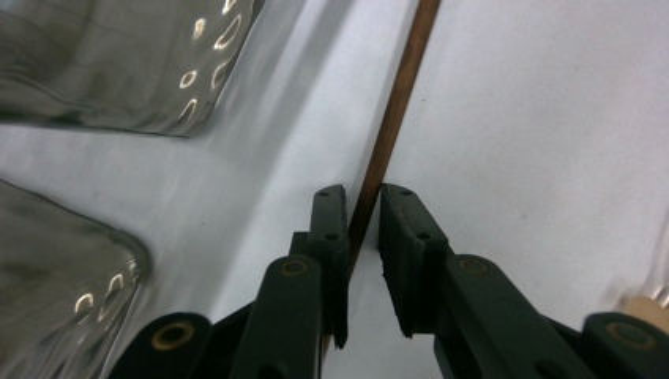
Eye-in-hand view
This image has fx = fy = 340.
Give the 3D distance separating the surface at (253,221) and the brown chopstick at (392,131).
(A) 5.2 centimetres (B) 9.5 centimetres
A
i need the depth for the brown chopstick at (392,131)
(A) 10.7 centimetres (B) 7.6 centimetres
A
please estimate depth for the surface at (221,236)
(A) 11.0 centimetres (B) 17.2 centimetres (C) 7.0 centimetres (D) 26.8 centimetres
A
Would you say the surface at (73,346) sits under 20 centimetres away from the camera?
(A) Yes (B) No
A
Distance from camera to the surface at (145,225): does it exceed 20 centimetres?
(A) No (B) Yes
A
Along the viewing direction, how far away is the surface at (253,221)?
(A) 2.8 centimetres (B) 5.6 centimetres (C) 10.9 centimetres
C
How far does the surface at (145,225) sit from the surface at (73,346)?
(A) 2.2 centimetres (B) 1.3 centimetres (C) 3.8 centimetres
C
